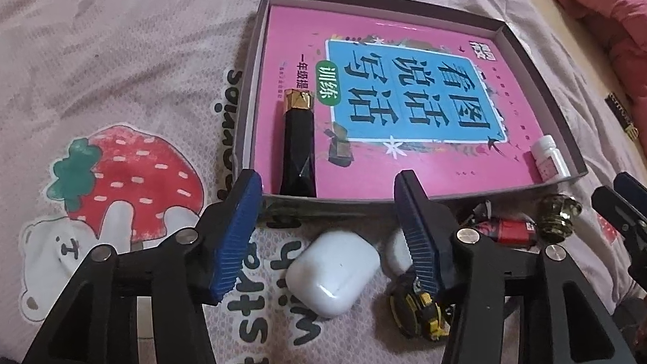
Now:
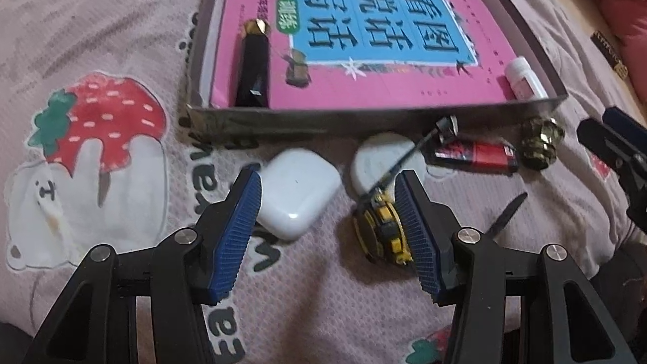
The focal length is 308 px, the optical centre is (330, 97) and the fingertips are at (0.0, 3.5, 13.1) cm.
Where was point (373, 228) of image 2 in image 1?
[414, 311]
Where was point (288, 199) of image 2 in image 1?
[330, 278]
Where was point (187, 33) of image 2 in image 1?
[223, 93]
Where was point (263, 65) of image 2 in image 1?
[308, 144]
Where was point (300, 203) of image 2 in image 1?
[341, 284]
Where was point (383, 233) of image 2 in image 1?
[423, 316]
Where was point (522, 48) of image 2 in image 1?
[546, 121]
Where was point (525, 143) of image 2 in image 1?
[545, 219]
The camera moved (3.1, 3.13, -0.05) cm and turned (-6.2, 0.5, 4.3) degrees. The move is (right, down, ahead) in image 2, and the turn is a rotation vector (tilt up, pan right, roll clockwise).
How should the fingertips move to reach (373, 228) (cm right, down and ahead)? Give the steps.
Match in image 1: (414, 311)
Lens distortion: too large to triangulate
Estimated depth ~ 14.9 cm
Right of the camera ~ 2.2 cm
Down from the camera ~ 6.9 cm
From the fingertips = (right, down, depth) - fingertips = (2.2, 6.9, 14.9) - (0.0, 3.5, 13.1) = (2.2, 3.4, 1.8) cm
Between the fingers? no
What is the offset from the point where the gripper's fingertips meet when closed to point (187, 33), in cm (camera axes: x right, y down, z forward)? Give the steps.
Match in image 1: (223, 93)
Lens distortion: too large to triangulate
Estimated depth ~ 23.3 cm
Right of the camera ~ -11.9 cm
Down from the camera ~ -5.3 cm
From the fingertips = (right, down, depth) - fingertips = (-11.9, -5.3, 23.3) - (0.0, 3.5, 13.1) = (-11.9, -8.8, 10.2) cm
Between the fingers? no
